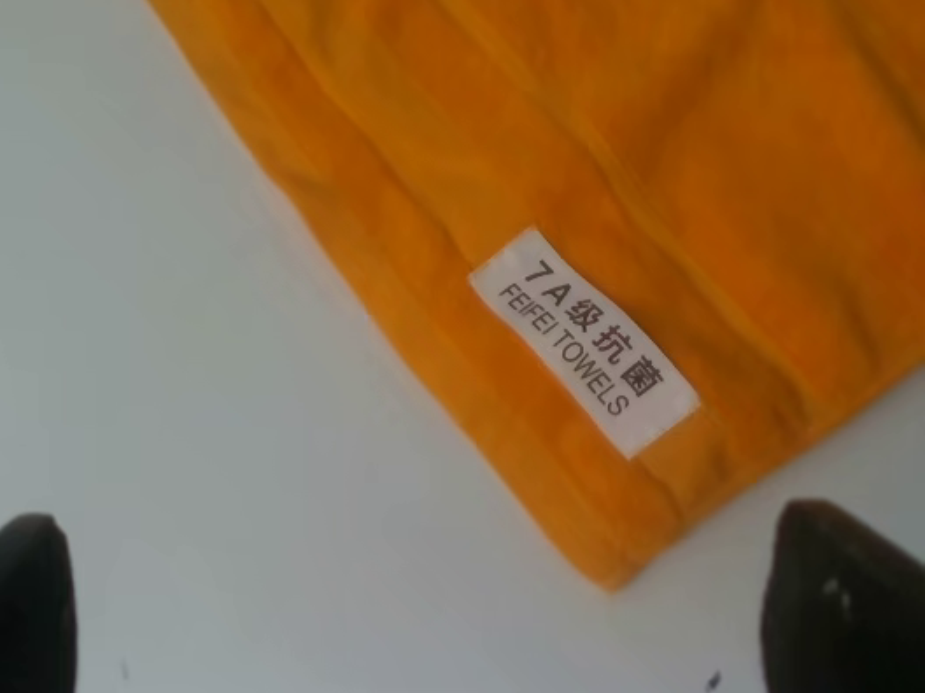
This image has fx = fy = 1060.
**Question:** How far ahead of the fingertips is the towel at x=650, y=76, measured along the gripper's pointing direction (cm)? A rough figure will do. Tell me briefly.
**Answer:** Something like 28 centimeters.

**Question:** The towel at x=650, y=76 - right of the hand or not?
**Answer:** yes

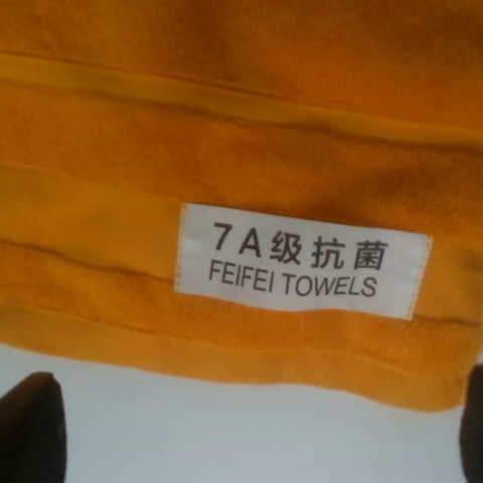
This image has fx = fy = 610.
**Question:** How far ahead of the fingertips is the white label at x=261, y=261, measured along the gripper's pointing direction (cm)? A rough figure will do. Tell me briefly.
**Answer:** Something like 8 centimeters.

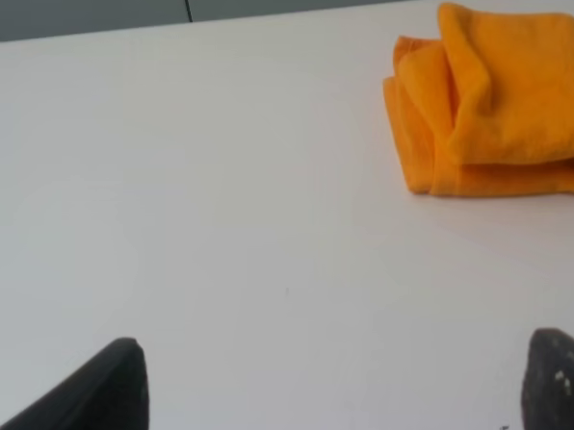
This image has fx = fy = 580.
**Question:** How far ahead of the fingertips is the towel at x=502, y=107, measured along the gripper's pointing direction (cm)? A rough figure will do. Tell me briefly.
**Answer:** Something like 36 centimeters.

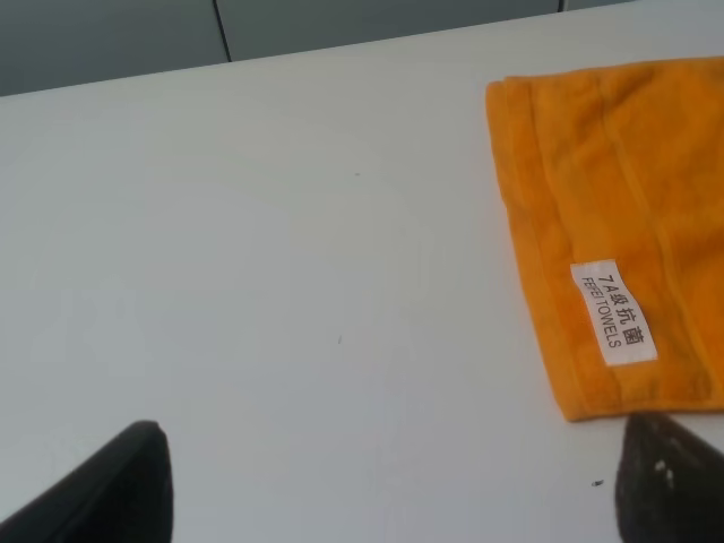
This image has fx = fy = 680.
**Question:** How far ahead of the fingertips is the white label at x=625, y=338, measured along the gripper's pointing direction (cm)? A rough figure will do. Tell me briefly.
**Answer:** Something like 28 centimeters.

